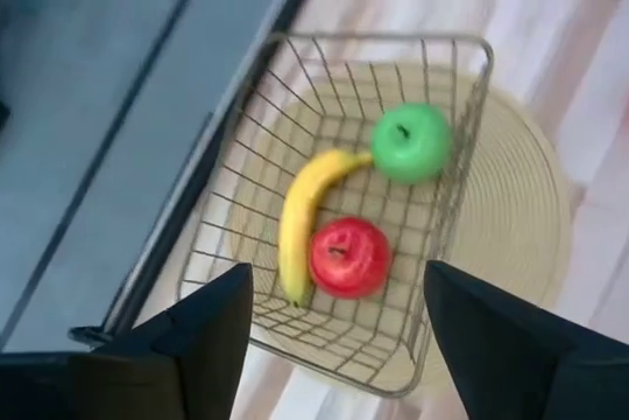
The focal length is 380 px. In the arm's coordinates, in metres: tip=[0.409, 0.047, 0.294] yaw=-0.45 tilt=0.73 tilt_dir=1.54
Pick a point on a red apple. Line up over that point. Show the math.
Red apple: at (350, 246)
Spot straight below the gripper: (416, 317)
Offset right in the image ≈ -0.050 m
Offset up in the image ≈ 0.062 m
Image right, in the arm's axes = (cos(yaw), sin(yaw)) = (cos(-0.45), sin(-0.45)) = (0.900, -0.435)
Image up, in the arm's axes = (-sin(yaw), cos(yaw)) = (0.435, 0.900)
Move = offset right * image right + offset up * image up = -0.050 * (0.900, -0.435) + 0.062 * (0.435, 0.900) = (-0.018, 0.078) m
Goal = tip + move = (0.409, 0.047) + (-0.018, 0.078) = (0.391, 0.125) m
Distance to move = sqrt((-0.018)^2 + 0.078^2) = 0.080 m
Lined up before moving (within 0.02 m)? 0.080 >= 0.02, so no
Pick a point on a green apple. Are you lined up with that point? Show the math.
Green apple: at (411, 134)
Spot straight below the gripper: (416, 317)
Offset right in the image ≈ 0.015 m
Offset up in the image ≈ 0.164 m
Image right, in the arm's axes = (cos(yaw), sin(yaw)) = (cos(-0.45), sin(-0.45)) = (0.900, -0.435)
Image up, in the arm's axes = (-sin(yaw), cos(yaw)) = (0.435, 0.900)
Move = offset right * image right + offset up * image up = 0.015 * (0.900, -0.435) + 0.164 * (0.435, 0.900) = (0.085, 0.141) m
Goal = tip + move = (0.409, 0.047) + (0.085, 0.141) = (0.494, 0.188) m
Distance to move = sqrt(0.085^2 + 0.141^2) = 0.165 m
Lined up (within 0.02 m)? 0.165 >= 0.02, so no
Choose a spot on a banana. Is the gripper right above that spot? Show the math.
Banana: at (331, 165)
Spot straight below the gripper: (416, 317)
Offset right in the image ≈ -0.074 m
Offset up in the image ≈ 0.163 m
Image right, in the arm's axes = (cos(yaw), sin(yaw)) = (cos(-0.45), sin(-0.45)) = (0.900, -0.435)
Image up, in the arm's axes = (-sin(yaw), cos(yaw)) = (0.435, 0.900)
Move = offset right * image right + offset up * image up = -0.074 * (0.900, -0.435) + 0.163 * (0.435, 0.900) = (0.004, 0.179) m
Goal = tip + move = (0.409, 0.047) + (0.004, 0.179) = (0.413, 0.226) m
Distance to move = sqrt(0.004^2 + 0.179^2) = 0.179 m
Lined up (within 0.02 m)? 0.179 >= 0.02, so no
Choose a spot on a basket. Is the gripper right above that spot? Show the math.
Basket: at (320, 97)
Spot straight below the gripper: (416, 317)
Offset right in the image ≈ -0.095 m
Offset up in the image ≈ 0.275 m
Image right, in the arm's axes = (cos(yaw), sin(yaw)) = (cos(-0.45), sin(-0.45)) = (0.900, -0.435)
Image up, in the arm's axes = (-sin(yaw), cos(yaw)) = (0.435, 0.900)
Move = offset right * image right + offset up * image up = -0.095 * (0.900, -0.435) + 0.275 * (0.435, 0.900) = (0.034, 0.289) m
Goal = tip + move = (0.409, 0.047) + (0.034, 0.289) = (0.443, 0.336) m
Distance to move = sqrt(0.034^2 + 0.289^2) = 0.291 m
Lined up (within 0.02 m)? 0.291 >= 0.02, so no
